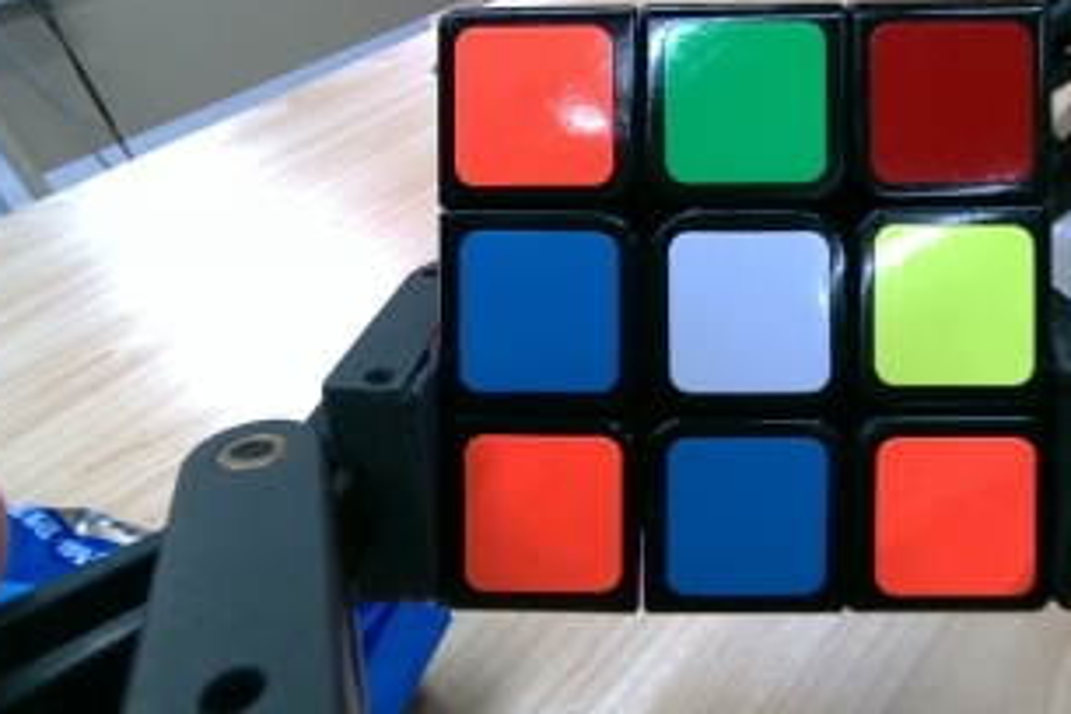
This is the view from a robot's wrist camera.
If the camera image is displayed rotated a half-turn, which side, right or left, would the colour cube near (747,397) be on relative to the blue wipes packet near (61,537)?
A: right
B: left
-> B
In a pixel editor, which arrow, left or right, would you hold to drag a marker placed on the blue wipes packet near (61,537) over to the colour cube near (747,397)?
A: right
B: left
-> A
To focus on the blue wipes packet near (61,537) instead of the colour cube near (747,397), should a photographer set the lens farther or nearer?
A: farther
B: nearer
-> A
